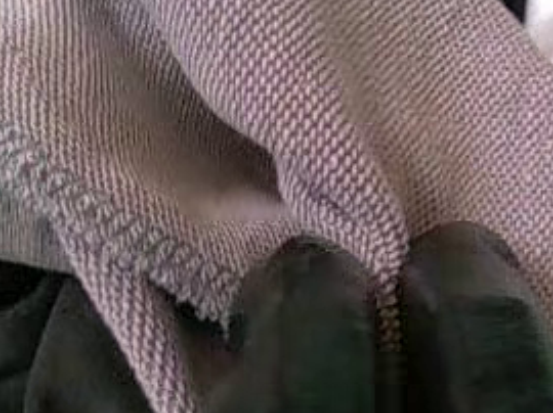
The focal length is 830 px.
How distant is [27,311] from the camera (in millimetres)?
115

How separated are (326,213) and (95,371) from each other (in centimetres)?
3.7

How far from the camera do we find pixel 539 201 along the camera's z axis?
112mm

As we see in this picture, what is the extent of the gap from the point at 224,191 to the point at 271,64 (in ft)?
0.065

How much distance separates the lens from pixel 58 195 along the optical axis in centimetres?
9.6

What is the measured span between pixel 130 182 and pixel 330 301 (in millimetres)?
36

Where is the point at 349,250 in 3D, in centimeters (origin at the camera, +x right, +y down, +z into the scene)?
(0.8, 0.5, 9.2)

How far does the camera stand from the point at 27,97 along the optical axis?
98mm

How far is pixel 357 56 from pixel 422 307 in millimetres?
39

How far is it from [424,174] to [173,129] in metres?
0.033

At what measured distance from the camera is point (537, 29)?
5.97 inches

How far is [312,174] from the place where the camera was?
0.094 m

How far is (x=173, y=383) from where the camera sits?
0.316 feet

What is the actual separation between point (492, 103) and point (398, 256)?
0.116 feet

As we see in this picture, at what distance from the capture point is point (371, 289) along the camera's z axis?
81 millimetres

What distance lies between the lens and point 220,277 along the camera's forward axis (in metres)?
0.097

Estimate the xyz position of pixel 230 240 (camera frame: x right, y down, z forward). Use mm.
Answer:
(-5, 4, 100)

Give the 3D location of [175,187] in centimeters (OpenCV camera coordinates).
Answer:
(-1.2, -0.2, 10.2)
